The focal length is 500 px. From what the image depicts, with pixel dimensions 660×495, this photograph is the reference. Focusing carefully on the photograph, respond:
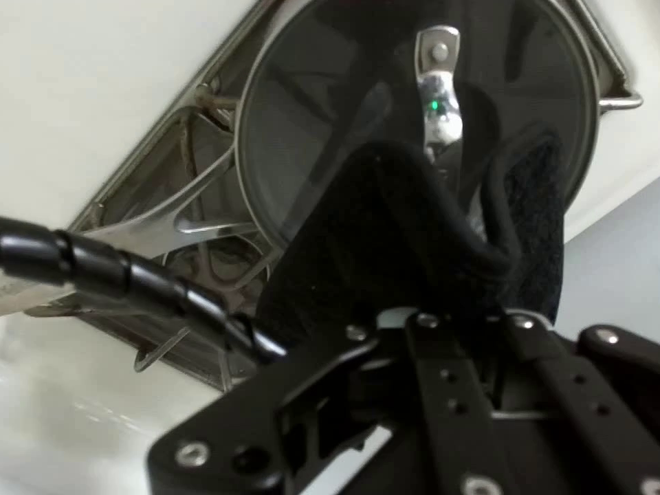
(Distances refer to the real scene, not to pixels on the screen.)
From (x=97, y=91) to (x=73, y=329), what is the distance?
0.214 m

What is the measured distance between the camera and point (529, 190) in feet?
0.501

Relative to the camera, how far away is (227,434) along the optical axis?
0.088 m

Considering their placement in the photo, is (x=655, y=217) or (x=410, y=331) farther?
(x=655, y=217)

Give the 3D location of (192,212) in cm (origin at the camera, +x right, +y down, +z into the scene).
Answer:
(-6.8, -1.7, 25.3)

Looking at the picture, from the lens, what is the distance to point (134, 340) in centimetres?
45.5

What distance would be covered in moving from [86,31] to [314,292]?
25.0cm

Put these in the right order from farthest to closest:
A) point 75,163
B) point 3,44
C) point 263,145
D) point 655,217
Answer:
point 655,217 > point 75,163 > point 3,44 > point 263,145

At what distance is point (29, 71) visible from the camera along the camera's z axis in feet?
1.060

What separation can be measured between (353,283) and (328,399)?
5.3cm

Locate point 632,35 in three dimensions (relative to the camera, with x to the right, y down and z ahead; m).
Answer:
(0.198, -0.139, 0.323)

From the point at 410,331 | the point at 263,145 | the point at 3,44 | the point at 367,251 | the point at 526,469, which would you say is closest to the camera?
the point at 526,469

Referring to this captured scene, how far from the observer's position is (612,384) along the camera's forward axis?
11.0cm

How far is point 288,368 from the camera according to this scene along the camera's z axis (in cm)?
10.6

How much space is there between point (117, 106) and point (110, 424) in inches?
11.40

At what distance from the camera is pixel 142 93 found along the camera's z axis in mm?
334

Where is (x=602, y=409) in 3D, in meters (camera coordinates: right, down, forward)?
(0.048, 0.028, 0.086)

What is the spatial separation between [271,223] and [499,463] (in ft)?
0.604

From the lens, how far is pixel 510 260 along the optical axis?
0.443 ft

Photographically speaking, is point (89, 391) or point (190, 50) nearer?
point (190, 50)

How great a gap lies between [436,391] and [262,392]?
0.033m

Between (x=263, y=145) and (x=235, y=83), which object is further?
(x=235, y=83)

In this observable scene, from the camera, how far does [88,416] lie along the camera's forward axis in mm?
459
